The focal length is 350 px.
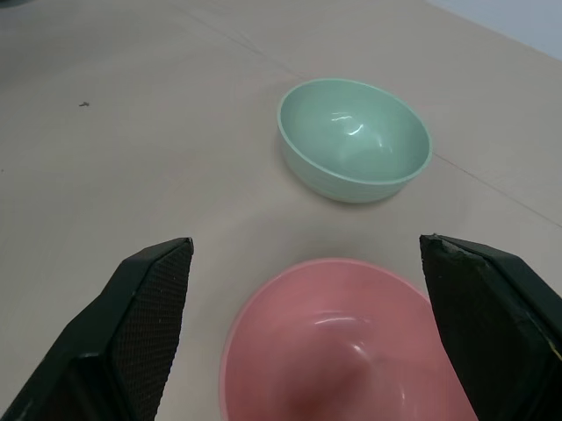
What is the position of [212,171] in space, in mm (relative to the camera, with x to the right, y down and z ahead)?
(-56, -34, 304)

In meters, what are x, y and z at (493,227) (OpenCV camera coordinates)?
(0.191, 0.015, 0.304)

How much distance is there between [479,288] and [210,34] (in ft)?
1.52

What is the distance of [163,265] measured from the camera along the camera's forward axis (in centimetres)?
7.9

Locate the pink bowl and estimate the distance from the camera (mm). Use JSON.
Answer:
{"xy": [347, 338], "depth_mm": 218}

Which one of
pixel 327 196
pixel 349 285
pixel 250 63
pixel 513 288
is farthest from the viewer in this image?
pixel 250 63

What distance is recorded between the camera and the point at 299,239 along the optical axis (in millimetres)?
275

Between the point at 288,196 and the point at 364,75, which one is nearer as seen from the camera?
the point at 288,196

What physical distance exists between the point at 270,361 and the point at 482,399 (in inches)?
5.82

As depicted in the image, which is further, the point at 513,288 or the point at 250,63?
the point at 250,63

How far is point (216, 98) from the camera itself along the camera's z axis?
1.196ft

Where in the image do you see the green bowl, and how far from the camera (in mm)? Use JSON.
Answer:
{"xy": [354, 138], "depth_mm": 332}

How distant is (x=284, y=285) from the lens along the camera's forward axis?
0.641 feet

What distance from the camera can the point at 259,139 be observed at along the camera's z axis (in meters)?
0.34

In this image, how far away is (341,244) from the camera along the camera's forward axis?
277 millimetres

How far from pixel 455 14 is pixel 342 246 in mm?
506

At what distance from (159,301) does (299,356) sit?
158 mm

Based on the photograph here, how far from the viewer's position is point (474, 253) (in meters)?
0.08

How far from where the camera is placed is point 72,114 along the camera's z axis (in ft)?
1.05
